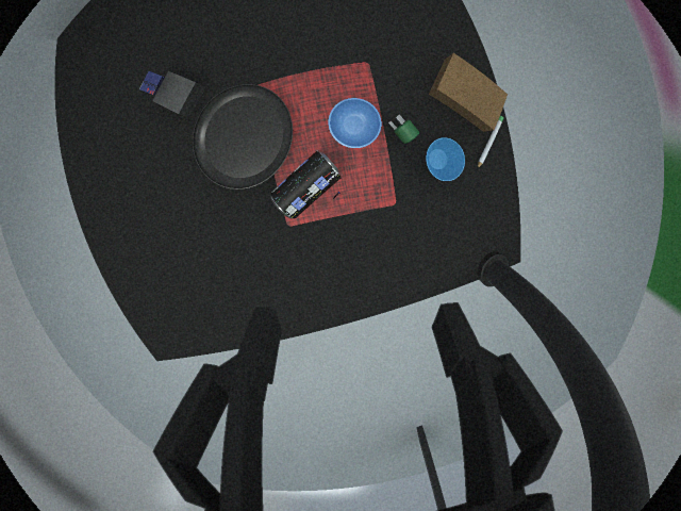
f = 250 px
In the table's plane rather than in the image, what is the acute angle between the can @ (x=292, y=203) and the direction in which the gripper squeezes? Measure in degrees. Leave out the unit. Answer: 40
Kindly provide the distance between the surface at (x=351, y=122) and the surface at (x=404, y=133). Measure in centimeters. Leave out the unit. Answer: 10.1
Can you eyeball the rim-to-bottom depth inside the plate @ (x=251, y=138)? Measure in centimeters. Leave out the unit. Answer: 1.6
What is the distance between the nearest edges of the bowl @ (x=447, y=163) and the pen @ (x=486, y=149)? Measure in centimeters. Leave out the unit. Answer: 6.4
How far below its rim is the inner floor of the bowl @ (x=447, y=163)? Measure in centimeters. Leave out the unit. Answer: 3.8
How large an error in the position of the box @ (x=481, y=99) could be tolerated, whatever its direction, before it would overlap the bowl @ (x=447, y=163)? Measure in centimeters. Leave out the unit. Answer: 7.3
